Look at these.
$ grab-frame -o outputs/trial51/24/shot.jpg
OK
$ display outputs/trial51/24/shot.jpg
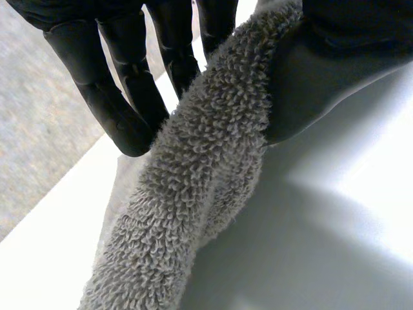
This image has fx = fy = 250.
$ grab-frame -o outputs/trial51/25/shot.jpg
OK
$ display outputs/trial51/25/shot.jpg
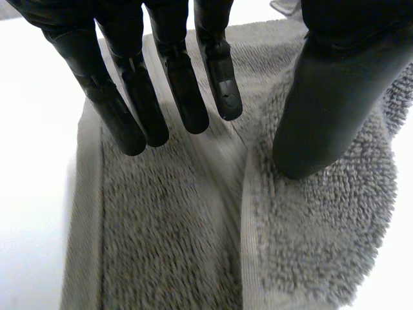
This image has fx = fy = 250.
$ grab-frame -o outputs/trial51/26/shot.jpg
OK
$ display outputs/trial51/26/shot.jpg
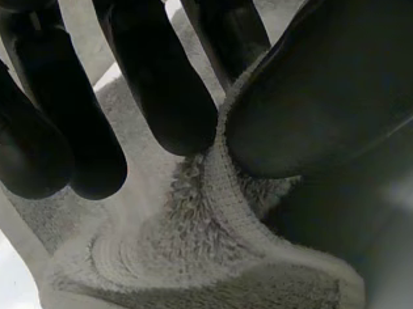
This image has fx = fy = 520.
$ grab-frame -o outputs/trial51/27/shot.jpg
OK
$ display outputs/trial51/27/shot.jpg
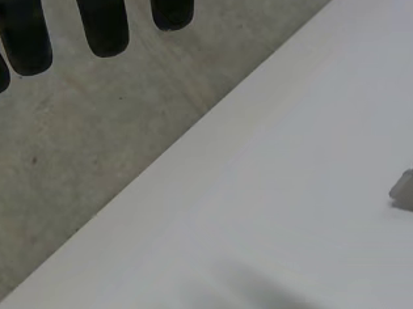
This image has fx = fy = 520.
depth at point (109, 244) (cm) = 52
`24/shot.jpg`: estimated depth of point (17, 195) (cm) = 60
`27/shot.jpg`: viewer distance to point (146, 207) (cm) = 53
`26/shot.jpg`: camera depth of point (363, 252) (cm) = 17
